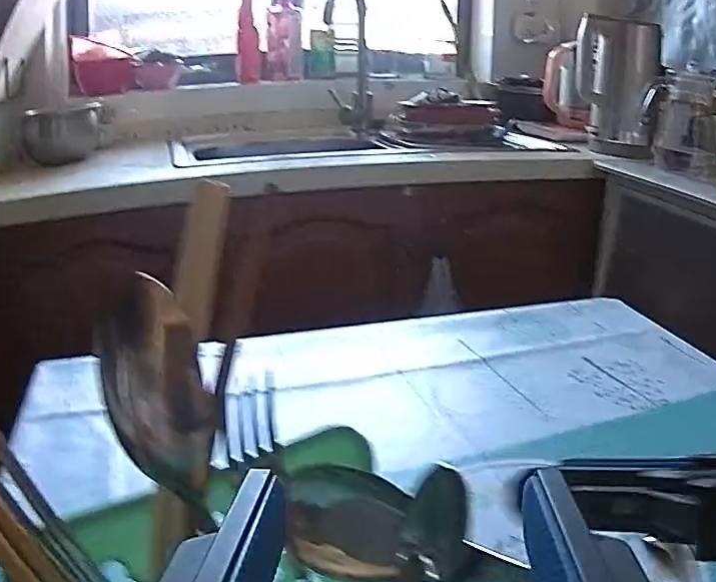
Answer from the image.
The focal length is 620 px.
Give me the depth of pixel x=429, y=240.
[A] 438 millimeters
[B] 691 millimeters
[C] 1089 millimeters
[C] 1089 millimeters
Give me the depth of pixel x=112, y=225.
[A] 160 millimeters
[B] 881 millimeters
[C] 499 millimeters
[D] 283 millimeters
[B] 881 millimeters
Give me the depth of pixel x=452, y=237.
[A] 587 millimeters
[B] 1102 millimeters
[B] 1102 millimeters
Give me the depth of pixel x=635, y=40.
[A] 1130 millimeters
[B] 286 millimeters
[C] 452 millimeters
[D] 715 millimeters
[A] 1130 millimeters
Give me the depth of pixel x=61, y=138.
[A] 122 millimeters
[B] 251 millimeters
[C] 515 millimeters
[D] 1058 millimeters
[D] 1058 millimeters
